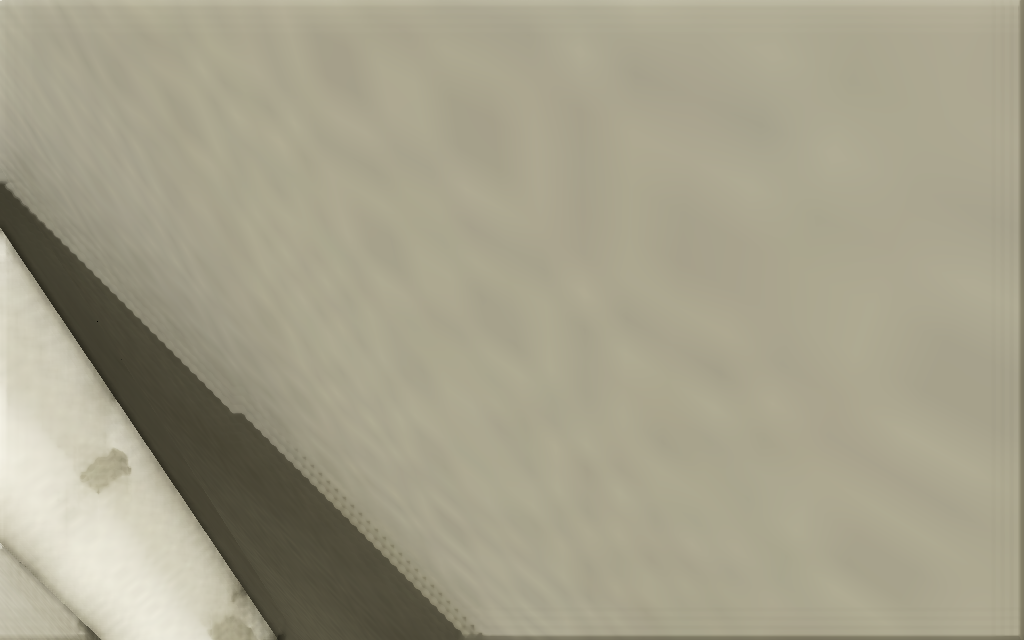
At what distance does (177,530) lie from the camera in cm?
102.8

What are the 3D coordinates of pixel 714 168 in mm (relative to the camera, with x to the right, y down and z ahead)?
(26, -20, 112)

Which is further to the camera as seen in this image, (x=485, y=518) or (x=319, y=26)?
(x=485, y=518)

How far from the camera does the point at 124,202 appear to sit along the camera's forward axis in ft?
1.151

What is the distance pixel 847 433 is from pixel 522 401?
85 millimetres

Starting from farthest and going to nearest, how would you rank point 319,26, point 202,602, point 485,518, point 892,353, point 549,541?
point 202,602 > point 485,518 > point 549,541 > point 319,26 > point 892,353

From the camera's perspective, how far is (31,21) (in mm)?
292

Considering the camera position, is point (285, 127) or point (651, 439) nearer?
point (651, 439)

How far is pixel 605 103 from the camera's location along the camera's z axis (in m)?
0.119

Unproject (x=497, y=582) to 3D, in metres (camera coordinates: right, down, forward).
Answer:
(-0.005, 0.090, 0.296)

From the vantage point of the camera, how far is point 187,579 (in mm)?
1084

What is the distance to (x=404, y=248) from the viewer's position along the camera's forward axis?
0.192 meters

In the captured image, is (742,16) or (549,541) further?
(549,541)

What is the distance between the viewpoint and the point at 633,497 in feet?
0.607

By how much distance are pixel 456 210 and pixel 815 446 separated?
0.078 meters

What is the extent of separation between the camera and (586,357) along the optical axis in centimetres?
16.4

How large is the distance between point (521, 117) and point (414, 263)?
2.58 inches

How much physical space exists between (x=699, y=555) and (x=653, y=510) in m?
0.013

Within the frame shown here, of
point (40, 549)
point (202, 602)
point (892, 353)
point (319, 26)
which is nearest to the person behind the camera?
point (892, 353)

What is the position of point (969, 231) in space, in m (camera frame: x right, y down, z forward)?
(0.049, -0.009, 0.092)

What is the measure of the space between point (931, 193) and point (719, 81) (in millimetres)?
27

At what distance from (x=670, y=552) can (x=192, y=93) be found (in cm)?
16.6

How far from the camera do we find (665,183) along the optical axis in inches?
4.74
